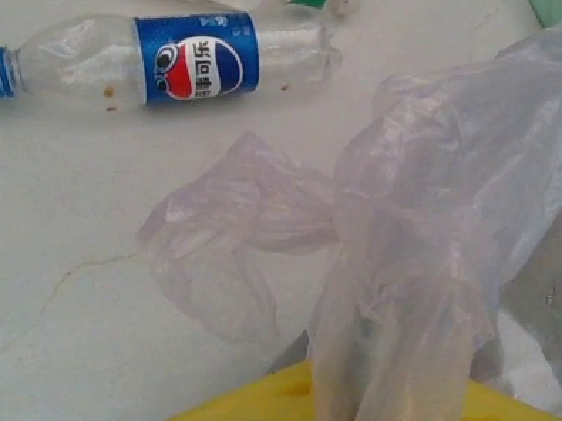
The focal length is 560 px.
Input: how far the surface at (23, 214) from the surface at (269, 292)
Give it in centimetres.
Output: 15.8
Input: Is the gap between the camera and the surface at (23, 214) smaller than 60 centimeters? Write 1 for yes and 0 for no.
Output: 1
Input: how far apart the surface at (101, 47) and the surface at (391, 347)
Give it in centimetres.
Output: 33.5
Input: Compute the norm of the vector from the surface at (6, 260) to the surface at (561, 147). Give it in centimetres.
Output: 33.3
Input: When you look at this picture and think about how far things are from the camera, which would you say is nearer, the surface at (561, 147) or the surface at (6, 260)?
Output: surface at (561, 147)
